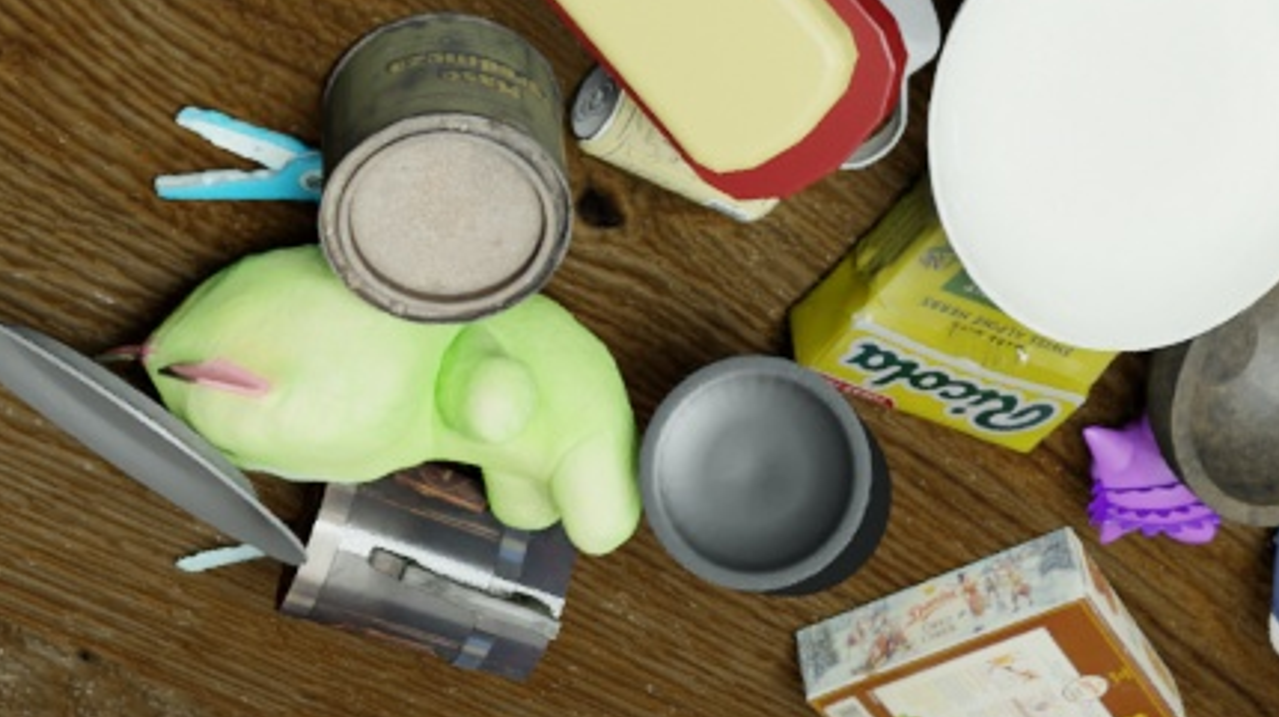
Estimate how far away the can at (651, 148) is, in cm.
102.9
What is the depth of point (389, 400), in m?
1.00
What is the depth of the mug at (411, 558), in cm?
112.8
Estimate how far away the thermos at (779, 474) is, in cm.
109.7
